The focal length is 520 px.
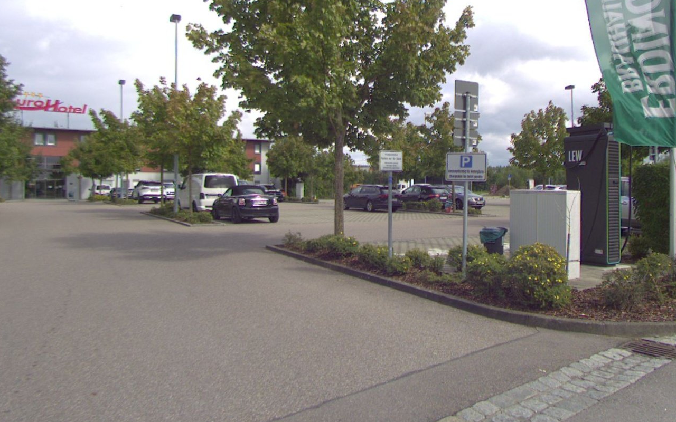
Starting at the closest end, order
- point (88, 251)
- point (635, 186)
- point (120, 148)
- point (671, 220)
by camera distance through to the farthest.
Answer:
point (635, 186) < point (671, 220) < point (88, 251) < point (120, 148)

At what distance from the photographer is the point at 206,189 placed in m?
23.2

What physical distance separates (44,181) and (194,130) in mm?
57371

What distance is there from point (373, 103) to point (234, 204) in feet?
33.4

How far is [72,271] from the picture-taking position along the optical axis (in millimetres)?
8774

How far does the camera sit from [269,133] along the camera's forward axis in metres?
11.5

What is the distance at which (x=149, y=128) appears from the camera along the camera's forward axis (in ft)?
82.8

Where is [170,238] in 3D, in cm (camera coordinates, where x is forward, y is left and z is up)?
(1359, 420, -66)

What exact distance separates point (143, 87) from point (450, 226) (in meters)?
15.4

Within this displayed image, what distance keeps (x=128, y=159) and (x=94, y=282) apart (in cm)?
2887

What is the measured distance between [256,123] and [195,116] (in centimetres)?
948

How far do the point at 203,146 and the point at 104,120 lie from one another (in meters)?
17.9

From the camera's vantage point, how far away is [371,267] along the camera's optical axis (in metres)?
8.49

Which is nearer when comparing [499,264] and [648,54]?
[499,264]

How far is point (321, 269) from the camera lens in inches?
354

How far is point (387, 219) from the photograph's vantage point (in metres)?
21.1

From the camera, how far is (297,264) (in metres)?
9.48

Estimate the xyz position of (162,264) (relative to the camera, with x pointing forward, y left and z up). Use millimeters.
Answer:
(9493, 3075, -892)

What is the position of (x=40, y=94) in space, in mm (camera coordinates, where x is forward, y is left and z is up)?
(66412, 36442, 13862)

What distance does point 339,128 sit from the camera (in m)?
9.99

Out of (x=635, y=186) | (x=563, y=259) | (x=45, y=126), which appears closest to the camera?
(x=563, y=259)

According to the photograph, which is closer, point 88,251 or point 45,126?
point 88,251

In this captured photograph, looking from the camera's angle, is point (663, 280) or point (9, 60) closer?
point (663, 280)
